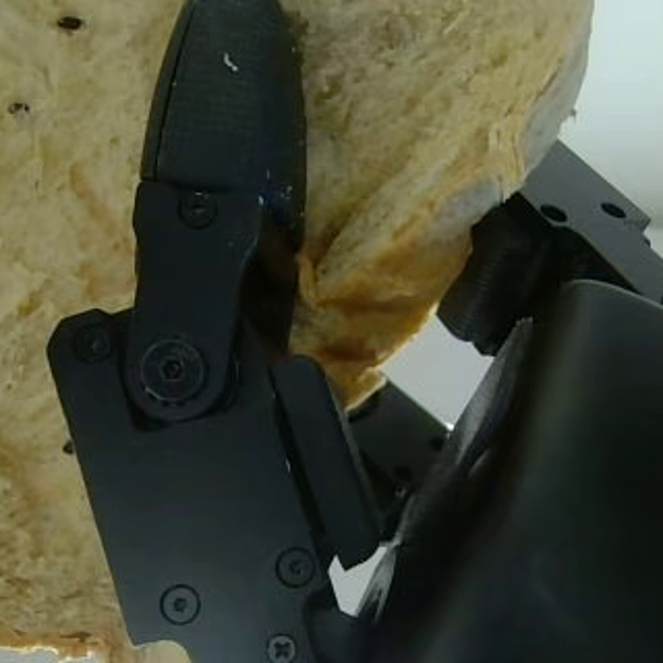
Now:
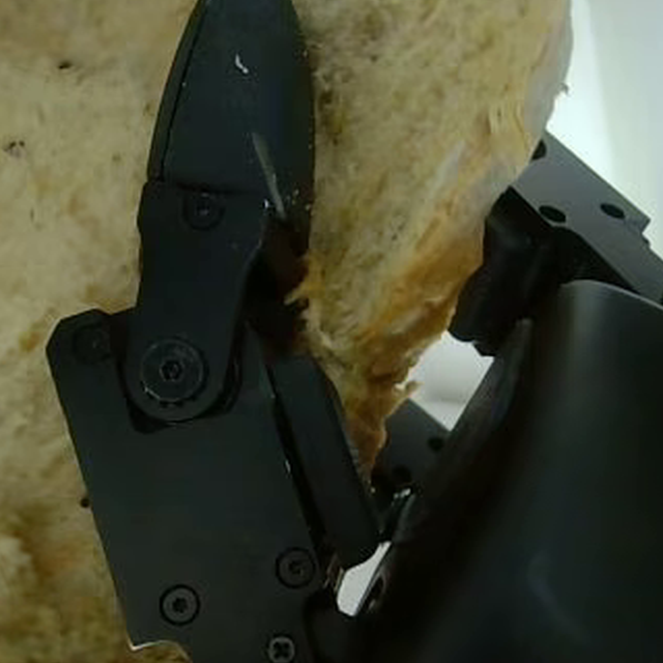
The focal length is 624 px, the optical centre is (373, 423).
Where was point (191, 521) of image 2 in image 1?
moved
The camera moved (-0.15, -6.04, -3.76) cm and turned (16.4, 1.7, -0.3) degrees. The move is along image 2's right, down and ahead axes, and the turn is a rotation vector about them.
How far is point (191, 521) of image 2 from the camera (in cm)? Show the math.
Match in image 1: it moved, so can't triangulate
Depth ~ 7.8 cm
